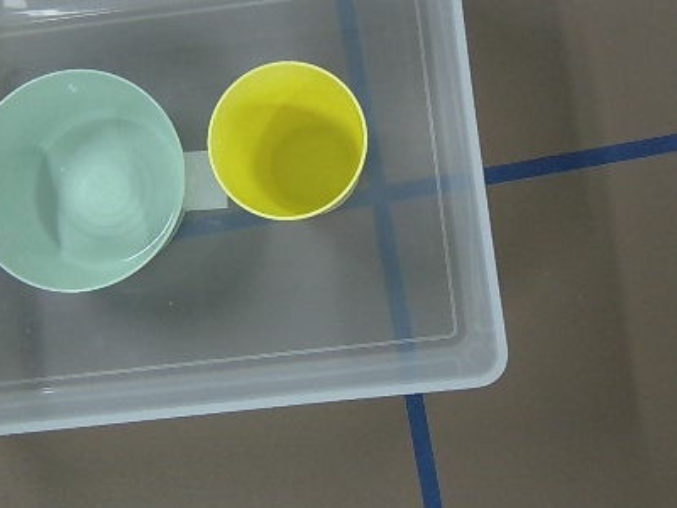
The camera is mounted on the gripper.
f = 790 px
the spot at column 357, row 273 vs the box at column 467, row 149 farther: spot at column 357, row 273
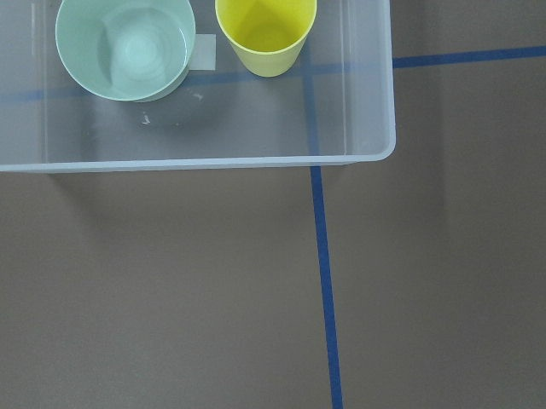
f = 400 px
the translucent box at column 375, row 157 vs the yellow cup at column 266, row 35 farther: yellow cup
